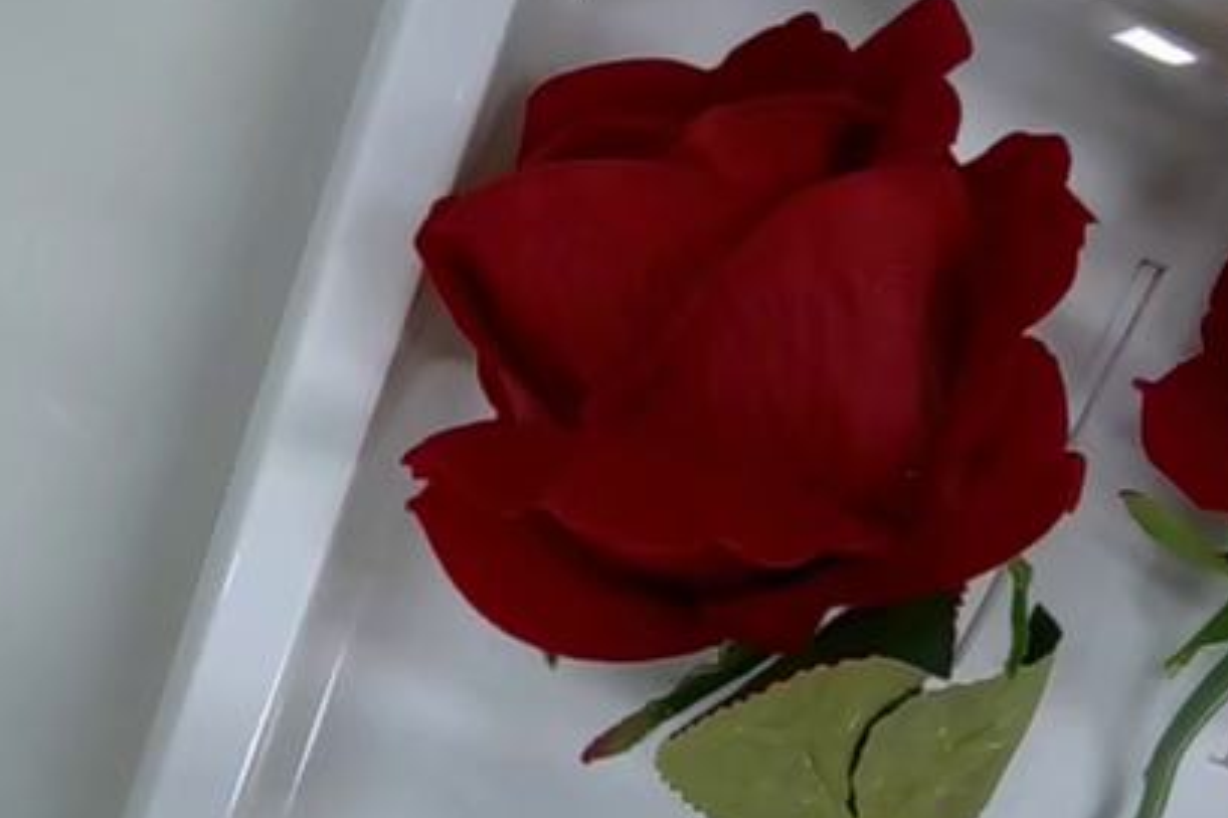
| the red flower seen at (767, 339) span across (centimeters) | 6.3 |
